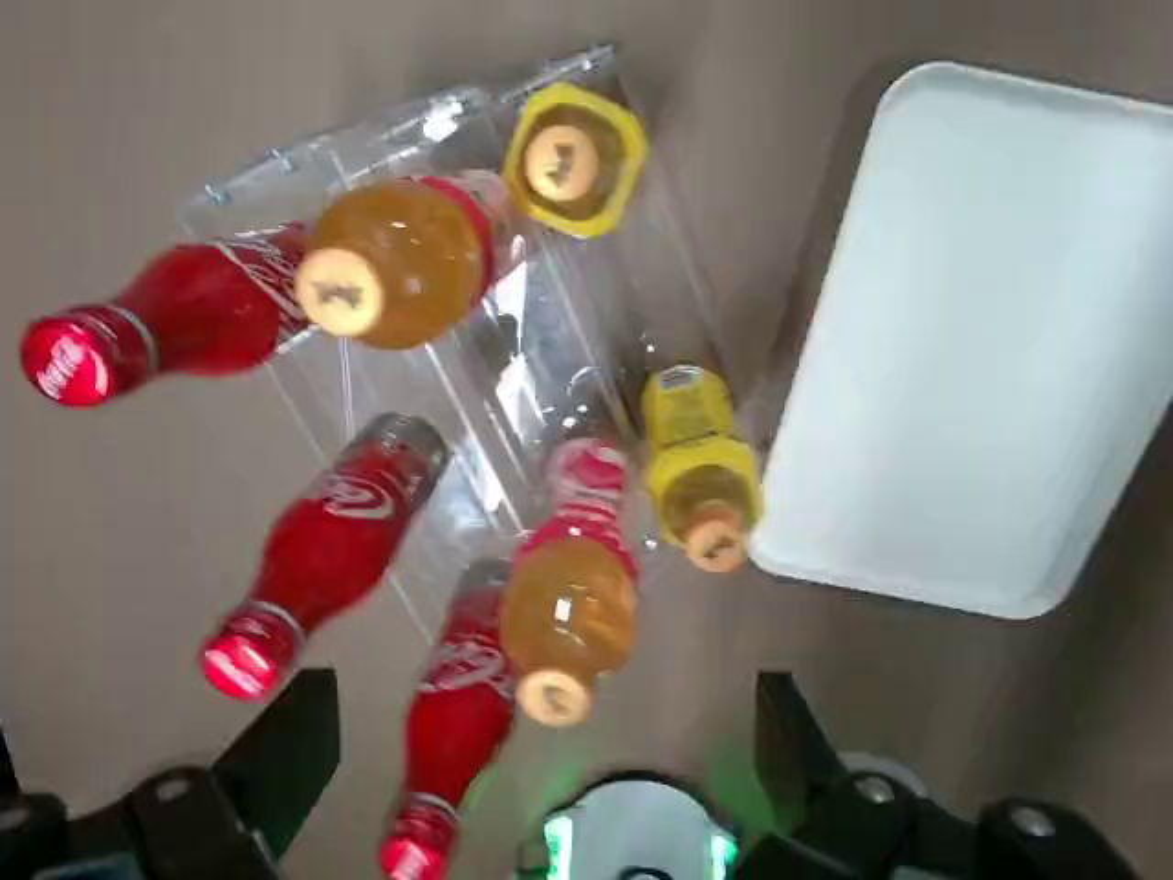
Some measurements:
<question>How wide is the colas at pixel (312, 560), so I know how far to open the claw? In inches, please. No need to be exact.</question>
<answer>2 inches</answer>
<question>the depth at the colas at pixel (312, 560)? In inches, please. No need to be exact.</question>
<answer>11 inches</answer>
